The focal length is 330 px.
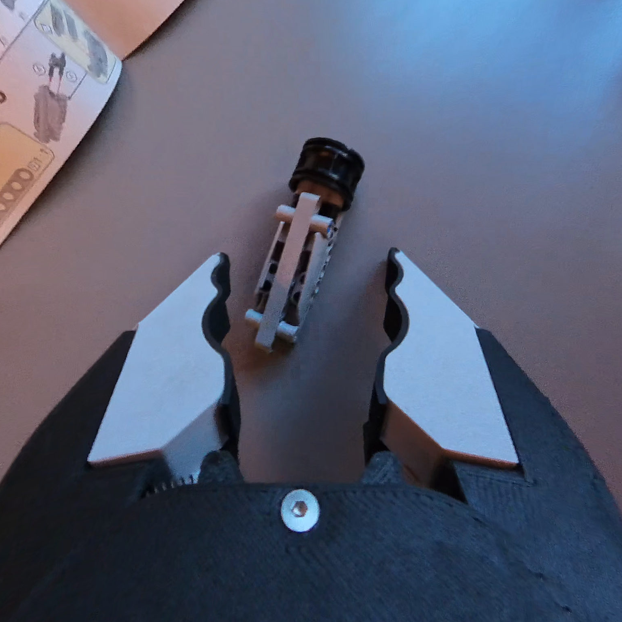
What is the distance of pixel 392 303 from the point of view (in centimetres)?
10.3

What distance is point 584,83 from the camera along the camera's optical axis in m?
0.146

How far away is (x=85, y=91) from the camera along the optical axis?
174mm

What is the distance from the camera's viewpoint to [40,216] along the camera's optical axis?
19.2 cm

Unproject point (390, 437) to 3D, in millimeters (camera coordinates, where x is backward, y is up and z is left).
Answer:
(-74, -27, -18)

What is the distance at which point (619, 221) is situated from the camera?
136 millimetres

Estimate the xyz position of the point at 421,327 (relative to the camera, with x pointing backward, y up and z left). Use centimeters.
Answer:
(-9.1, -0.4, -3.1)

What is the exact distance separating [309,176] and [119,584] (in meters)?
0.132

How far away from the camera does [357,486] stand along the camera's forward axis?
0.185 ft

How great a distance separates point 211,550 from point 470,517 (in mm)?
38

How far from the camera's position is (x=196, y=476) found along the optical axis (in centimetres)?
7.3

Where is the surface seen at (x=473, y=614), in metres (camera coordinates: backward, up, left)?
(-0.044, -0.037, -0.020)

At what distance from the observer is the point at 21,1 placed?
5.78 inches

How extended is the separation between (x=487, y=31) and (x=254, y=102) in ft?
0.424

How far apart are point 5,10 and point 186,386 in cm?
21.1

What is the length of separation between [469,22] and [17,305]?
0.293m

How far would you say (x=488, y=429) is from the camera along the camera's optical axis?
0.222 feet

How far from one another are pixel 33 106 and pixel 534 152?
25.5 cm
